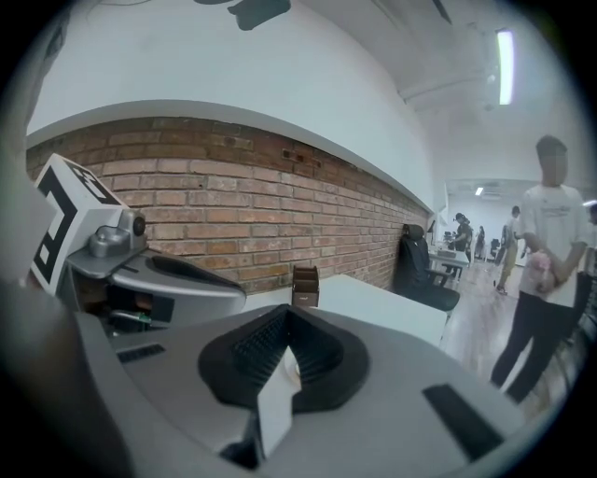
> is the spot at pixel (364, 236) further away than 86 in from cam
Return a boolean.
false
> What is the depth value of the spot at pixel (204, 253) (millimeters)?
It's 459 mm away.
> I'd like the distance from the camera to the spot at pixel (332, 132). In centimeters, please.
52.3 cm.
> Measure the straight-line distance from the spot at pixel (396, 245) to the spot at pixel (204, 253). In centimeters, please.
Around 161.9 cm.
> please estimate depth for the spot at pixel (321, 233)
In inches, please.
Roughly 28.4 in.
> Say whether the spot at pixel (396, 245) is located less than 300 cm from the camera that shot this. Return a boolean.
true
